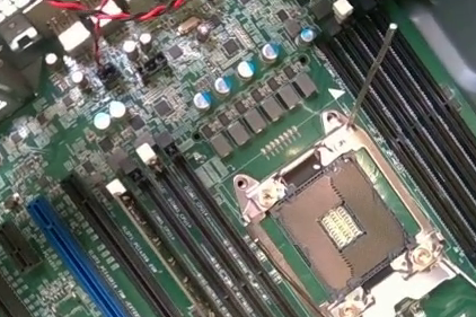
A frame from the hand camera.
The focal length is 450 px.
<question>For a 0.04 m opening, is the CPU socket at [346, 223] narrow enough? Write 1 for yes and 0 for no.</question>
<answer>0</answer>
